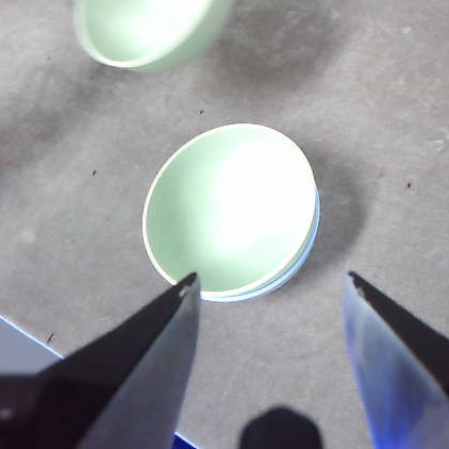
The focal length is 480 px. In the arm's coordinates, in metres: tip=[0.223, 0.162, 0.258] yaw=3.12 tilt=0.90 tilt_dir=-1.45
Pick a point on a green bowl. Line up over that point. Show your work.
Green bowl: at (230, 206)
Where the gripper would land: (330, 397)
Offset right in the picture ≈ -0.076 m
Offset up in the picture ≈ 0.148 m
Picture right, in the arm's axes = (cos(yaw), sin(yaw)) = (cos(3.12), sin(3.12)) = (-1.000, 0.022)
Picture up, in the arm's axes = (-sin(yaw), cos(yaw)) = (-0.022, -1.000)
Move = offset right × picture right + offset up × picture up = -0.076 × (-1.000, 0.022) + 0.148 × (-0.022, -1.000) = (0.073, -0.150) m
Target = tip + move = (0.223, 0.162) + (0.073, -0.150) = (0.296, 0.012) m
Distance to move = √(0.073² + (-0.150)²) = 0.167 m
Lined up before the move (within 0.02 m)? 0.167 ≥ 0.02, so no
